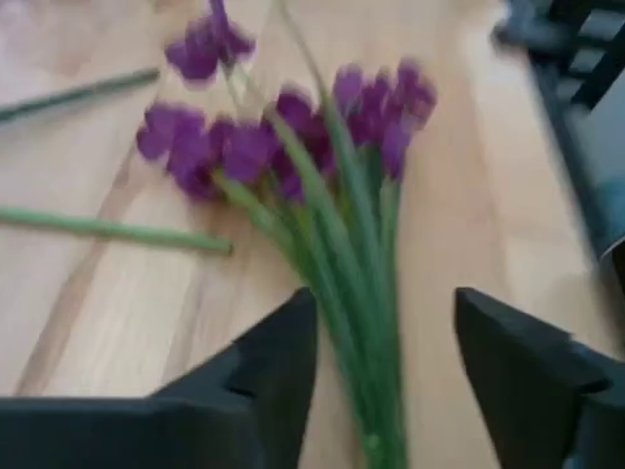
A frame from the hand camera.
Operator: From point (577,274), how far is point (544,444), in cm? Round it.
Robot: approx. 15 cm
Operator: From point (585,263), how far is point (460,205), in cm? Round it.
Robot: approx. 7 cm
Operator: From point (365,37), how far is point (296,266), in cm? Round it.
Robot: approx. 20 cm
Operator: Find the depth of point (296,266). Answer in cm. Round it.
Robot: approx. 16 cm
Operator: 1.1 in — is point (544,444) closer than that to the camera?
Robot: no
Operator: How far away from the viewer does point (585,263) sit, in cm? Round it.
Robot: approx. 19 cm
